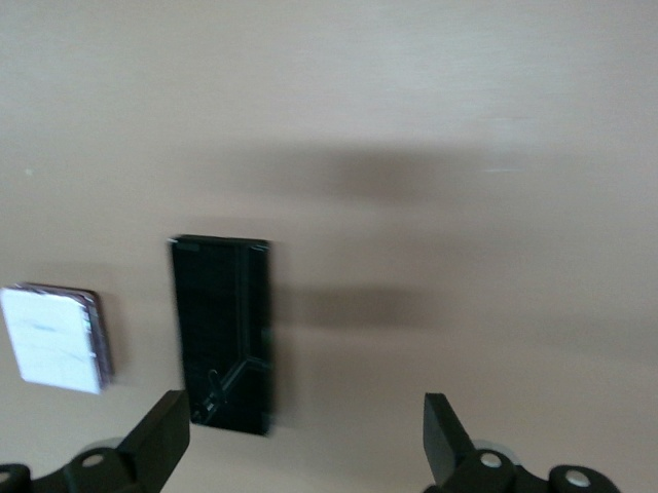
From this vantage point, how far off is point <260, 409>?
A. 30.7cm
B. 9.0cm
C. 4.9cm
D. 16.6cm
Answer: A. 30.7cm
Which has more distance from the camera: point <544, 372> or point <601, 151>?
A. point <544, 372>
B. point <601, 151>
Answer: A. point <544, 372>
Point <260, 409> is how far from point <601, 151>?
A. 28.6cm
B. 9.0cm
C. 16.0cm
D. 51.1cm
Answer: A. 28.6cm
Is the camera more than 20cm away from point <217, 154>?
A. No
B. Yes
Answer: B. Yes
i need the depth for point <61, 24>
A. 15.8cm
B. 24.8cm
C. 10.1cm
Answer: B. 24.8cm
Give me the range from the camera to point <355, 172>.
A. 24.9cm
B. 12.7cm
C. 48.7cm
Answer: A. 24.9cm
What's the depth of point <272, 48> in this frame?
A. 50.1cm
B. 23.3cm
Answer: B. 23.3cm
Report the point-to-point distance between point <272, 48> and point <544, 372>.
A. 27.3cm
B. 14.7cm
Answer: A. 27.3cm
